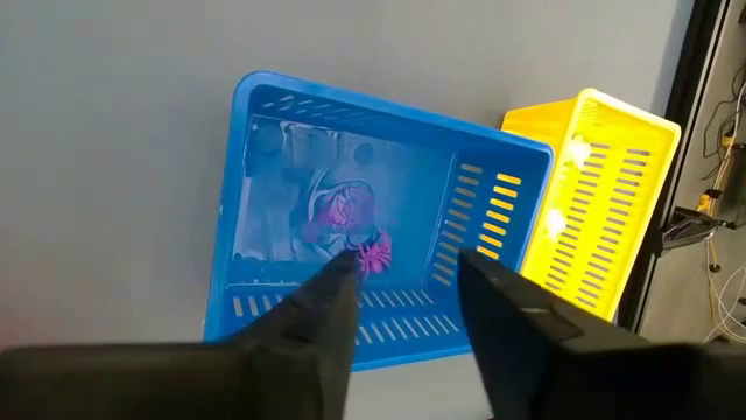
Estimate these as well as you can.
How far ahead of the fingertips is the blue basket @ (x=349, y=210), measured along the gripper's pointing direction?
~9.6 centimetres
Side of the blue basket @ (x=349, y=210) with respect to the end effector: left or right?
left
